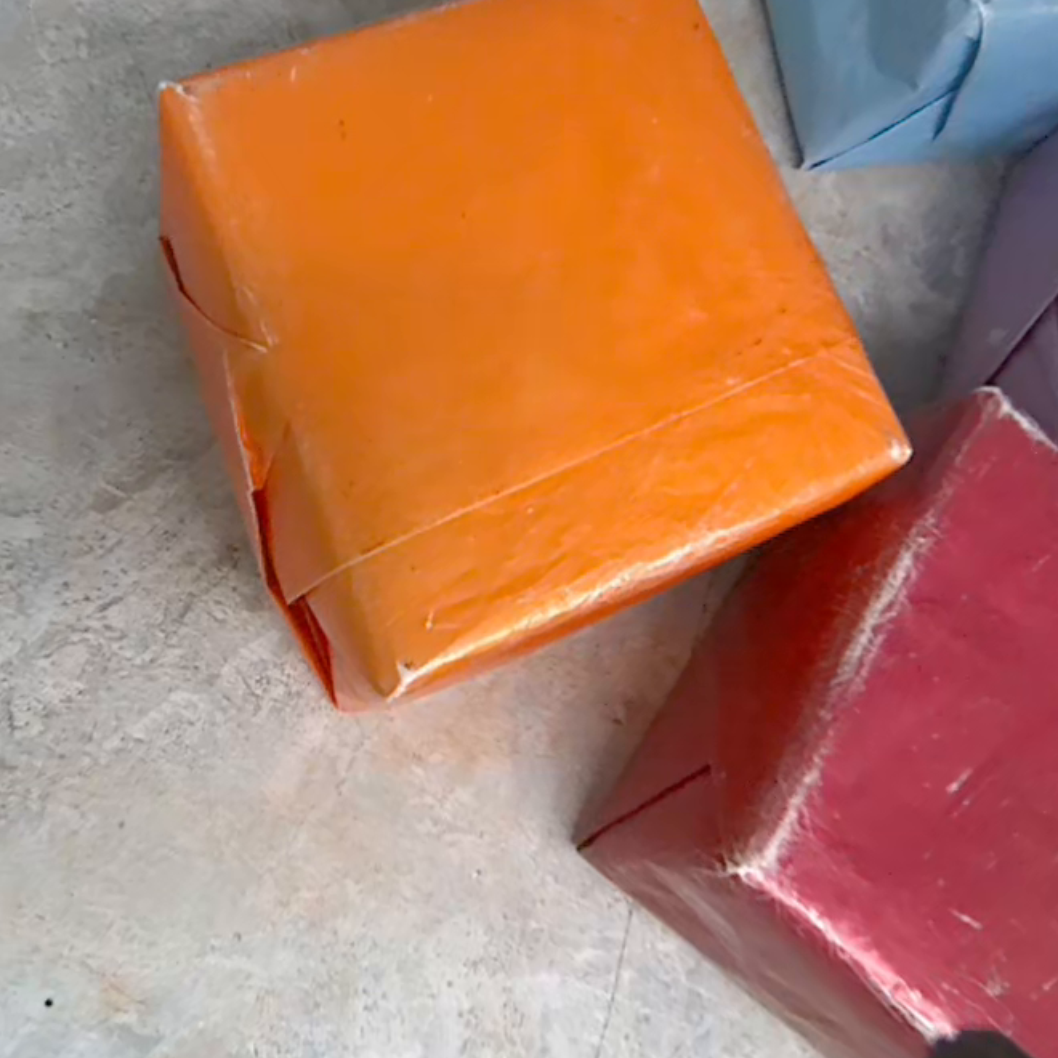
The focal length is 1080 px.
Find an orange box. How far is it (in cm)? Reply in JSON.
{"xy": [533, 371], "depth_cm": 23.1}
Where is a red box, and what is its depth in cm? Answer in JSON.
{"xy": [993, 791], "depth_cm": 23.7}
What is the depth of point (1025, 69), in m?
0.304
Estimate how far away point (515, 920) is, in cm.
28.4
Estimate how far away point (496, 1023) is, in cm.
27.7
